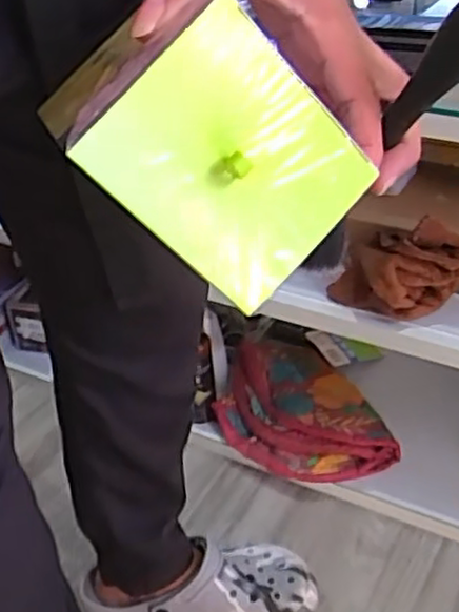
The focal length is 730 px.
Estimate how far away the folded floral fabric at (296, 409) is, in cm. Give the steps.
Opposite edges: (219, 428), (389, 430)
Actual size: about 24.7 cm
Size in the image = sqrt((389 - 219)^2 + (430 - 428)^2) = 170 px
Depth = focal length * actual size / size in the image = 730 * 24.7 / 170 = 106.1 cm
